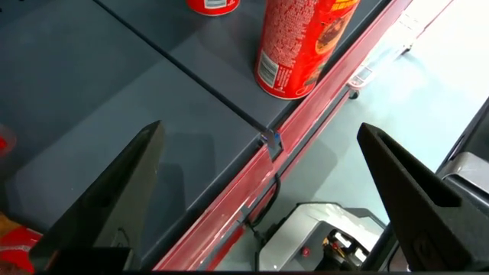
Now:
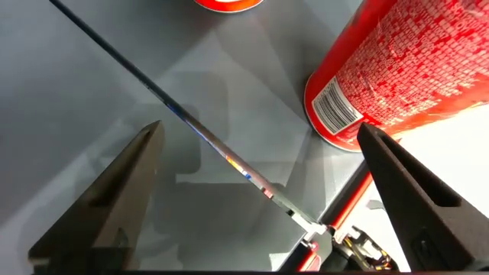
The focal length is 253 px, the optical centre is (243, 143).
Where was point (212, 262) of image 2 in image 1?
[199, 161]
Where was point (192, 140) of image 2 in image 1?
[187, 97]
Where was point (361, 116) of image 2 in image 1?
[278, 66]
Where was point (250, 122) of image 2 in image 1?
[222, 86]
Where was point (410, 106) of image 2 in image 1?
[292, 50]
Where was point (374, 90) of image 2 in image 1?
[276, 46]
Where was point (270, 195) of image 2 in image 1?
hidden
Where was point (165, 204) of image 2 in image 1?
[170, 131]
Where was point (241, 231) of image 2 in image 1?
[217, 144]
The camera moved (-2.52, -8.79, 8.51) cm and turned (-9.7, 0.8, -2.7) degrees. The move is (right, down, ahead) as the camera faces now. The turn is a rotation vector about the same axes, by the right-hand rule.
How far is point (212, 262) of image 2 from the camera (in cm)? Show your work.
Same point in image 1: (199, 161)
Lens distortion: small
With the camera's turn undone = (199, 161) rotated by (9.7, -0.8, 2.7) degrees = (195, 116)
Disparity in y = 116 - 262 = -146 px
Pixels from centre = 116 - 143 = -27 px
Depth = (focal length * move down - pixels from centre * move ahead) / disparity = (253 * (-8.79) - (-27) * 8.51) / (-146) = (-2223.87 - (-229.77)) / (-146) = -1994.1 / (-146) = 13.7 cm
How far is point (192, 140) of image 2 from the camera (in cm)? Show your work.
Same point in image 1: (187, 97)
Lens distortion: small
With the camera's turn undone = (187, 97) rotated by (9.7, -0.8, 2.7) degrees = (184, 48)
Disparity in y = 48 - 140 = -92 px
Pixels from centre = 48 - 143 = -95 px
Depth = (focal length * move down - pixels from centre * move ahead) / disparity = (253 * (-8.79) - (-95) * 8.51) / (-92) = (-2223.87 - (-808.45)) / (-92) = -1415.42 / (-92) = 15.4 cm
